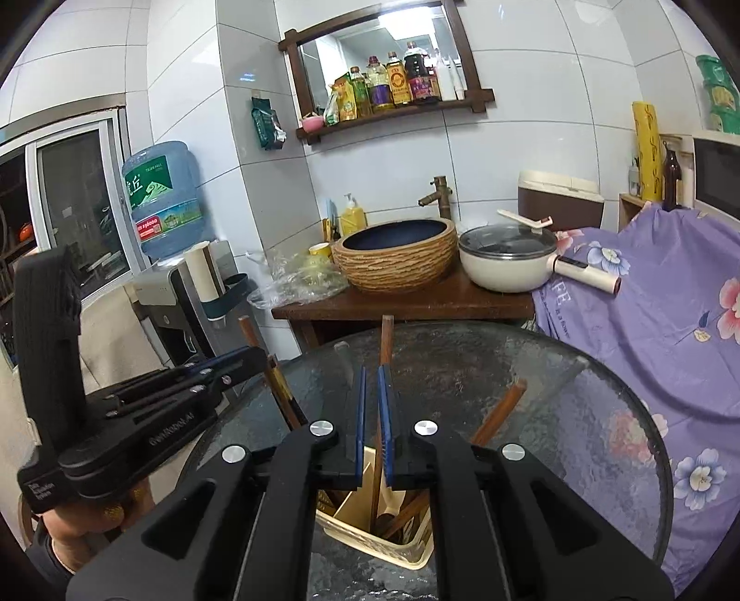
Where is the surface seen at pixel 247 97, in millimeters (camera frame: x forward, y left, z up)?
(742, 427, 702)

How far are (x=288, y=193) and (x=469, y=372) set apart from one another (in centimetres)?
89.9

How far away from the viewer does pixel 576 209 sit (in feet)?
2.141

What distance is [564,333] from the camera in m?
0.564

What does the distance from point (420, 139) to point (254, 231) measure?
68.3 cm

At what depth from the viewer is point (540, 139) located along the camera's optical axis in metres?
0.778

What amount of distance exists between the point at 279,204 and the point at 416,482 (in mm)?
1036

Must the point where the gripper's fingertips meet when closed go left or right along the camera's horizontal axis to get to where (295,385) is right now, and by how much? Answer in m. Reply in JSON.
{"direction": "left", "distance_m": 0.152}

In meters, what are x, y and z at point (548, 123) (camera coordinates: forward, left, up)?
(0.735, -0.649, 0.637)

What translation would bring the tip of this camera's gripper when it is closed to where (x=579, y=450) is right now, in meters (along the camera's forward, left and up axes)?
(0.138, -0.285, -0.173)

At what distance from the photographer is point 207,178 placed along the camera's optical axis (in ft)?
2.703

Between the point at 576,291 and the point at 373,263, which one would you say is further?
the point at 373,263

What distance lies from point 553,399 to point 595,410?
78mm

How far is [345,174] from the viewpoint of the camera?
3.570 ft

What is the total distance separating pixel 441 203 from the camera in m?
0.946

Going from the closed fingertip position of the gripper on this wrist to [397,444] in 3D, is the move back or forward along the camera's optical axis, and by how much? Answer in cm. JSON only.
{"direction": "back", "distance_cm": 5.5}

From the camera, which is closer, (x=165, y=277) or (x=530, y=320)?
(x=530, y=320)

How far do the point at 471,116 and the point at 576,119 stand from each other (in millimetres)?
423

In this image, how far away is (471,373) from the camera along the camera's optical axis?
0.475m

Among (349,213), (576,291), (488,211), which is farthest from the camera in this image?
(349,213)

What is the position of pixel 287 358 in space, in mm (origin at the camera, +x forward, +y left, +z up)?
(1114, 338, -249)

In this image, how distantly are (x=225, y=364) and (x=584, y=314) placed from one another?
71.1 cm

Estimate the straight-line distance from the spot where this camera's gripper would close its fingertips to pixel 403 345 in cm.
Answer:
48.2

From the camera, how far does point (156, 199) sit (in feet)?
2.196

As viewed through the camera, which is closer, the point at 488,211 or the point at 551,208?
the point at 551,208

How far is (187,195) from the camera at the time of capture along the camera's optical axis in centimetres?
76.4

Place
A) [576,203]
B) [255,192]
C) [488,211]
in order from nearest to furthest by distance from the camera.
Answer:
[576,203]
[255,192]
[488,211]
